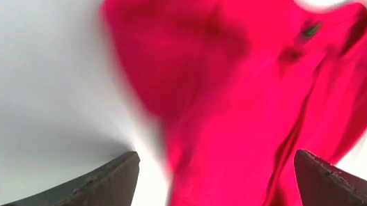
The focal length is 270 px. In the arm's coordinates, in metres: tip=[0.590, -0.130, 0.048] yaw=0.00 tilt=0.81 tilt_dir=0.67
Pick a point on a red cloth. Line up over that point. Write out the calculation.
Red cloth: pixel (237, 115)
Spot straight below the gripper: (191, 140)
Offset right in the image ≈ 0.037 m
Offset up in the image ≈ 0.008 m
Image right, in the arm's axes = (cos(yaw), sin(yaw)) = (cos(0.00), sin(0.00)) = (1.000, 0.000)
Image up, in the arm's axes = (-sin(yaw), cos(yaw)) = (0.000, 1.000)
Move = offset right × image right + offset up × image up = 0.037 × (1.000, 0.000) + 0.008 × (0.000, 1.000) = (0.037, 0.008) m
Goal = tip + move = (0.590, -0.130) + (0.037, 0.008) = (0.627, -0.122) m
Distance to move = √(0.037² + 0.008²) = 0.038 m
Lined up before the move (within 0.02 m)? 0.038 ≥ 0.02, so no
